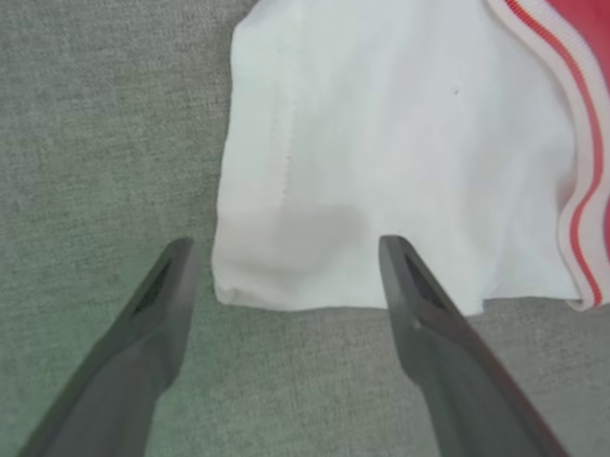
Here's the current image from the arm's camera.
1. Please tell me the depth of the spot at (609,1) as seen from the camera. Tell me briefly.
130 mm from the camera.
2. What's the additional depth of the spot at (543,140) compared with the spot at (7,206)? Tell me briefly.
Depth difference is 20 mm.
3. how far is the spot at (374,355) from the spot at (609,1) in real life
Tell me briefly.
Just about 128 mm.
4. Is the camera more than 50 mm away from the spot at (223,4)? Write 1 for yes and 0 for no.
1
